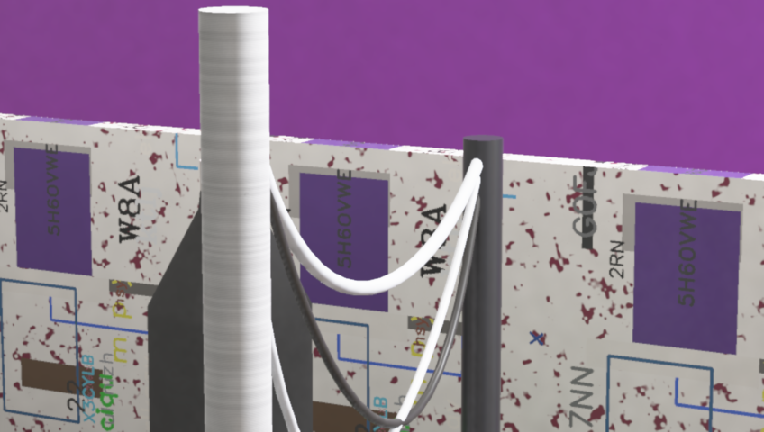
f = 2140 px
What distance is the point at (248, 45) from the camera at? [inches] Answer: about 31.3 in
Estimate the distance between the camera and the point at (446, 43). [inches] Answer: about 188.5 in
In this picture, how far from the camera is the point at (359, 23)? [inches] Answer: about 194.5 in
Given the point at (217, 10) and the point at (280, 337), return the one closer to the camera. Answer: the point at (217, 10)
